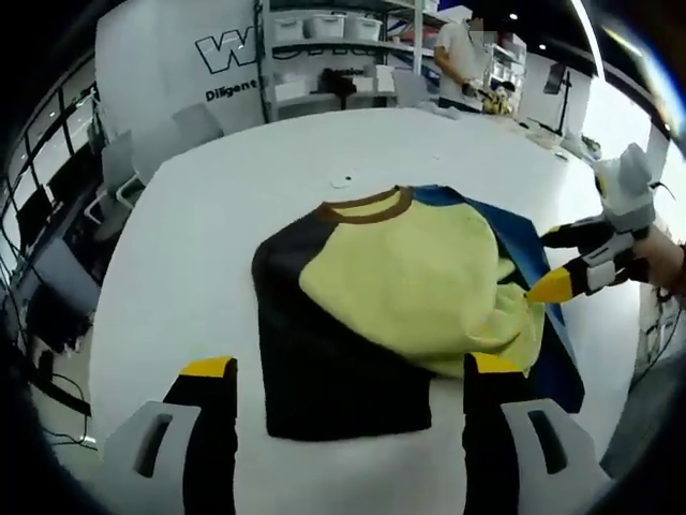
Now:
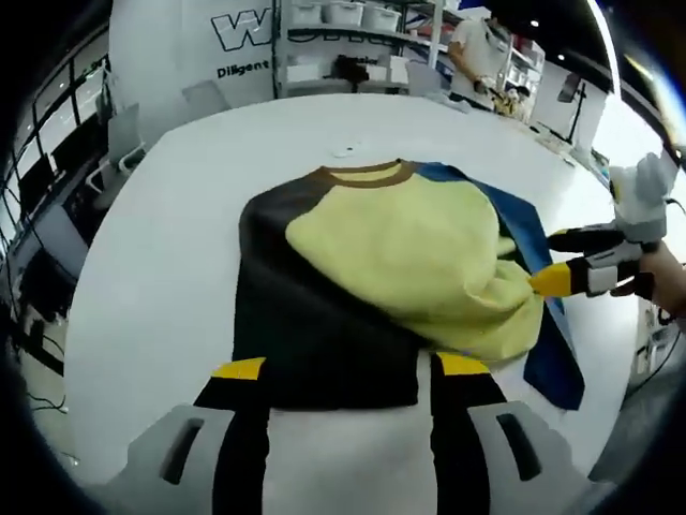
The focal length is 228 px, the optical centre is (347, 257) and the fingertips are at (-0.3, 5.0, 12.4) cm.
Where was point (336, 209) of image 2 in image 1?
[343, 249]
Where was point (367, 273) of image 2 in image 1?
[377, 314]
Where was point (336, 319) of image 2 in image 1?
[353, 360]
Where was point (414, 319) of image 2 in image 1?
[424, 357]
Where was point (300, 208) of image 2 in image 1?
[309, 251]
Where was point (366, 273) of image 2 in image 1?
[376, 314]
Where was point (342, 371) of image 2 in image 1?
[361, 405]
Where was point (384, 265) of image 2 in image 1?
[392, 303]
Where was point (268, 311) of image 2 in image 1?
[291, 359]
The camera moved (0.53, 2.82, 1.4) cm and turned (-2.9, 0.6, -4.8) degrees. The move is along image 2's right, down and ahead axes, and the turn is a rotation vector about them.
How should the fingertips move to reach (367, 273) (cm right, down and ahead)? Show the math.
Match in image 1: (377, 314)
Lens distortion: too large to triangulate
Depth: about 15.6 cm
Right of the camera = (x - centre x) * depth / focal length = (367 - 347) * 15.6 / 228 = 1.4 cm
Down from the camera = (y - centre y) * depth / focal length = (273 - 257) * 15.6 / 228 = 1.1 cm
From the fingertips = (right, down, depth) - fingertips = (1.4, 1.1, 15.6) - (-0.3, 5.0, 12.4) = (1.7, -3.9, 3.2) cm
Would the fingertips close on that exact spot? no
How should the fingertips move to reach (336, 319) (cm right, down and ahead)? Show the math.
Match in image 1: (353, 360)
Lens distortion: too large to triangulate
Depth: about 15.1 cm
Right of the camera = (x - centre x) * depth / focal length = (336 - 347) * 15.1 / 228 = -0.7 cm
Down from the camera = (y - centre y) * depth / focal length = (319 - 257) * 15.1 / 228 = 4.1 cm
From the fingertips = (right, down, depth) - fingertips = (-0.7, 4.1, 15.1) - (-0.3, 5.0, 12.4) = (-0.4, -0.9, 2.7) cm
Would the fingertips close on that exact spot? no
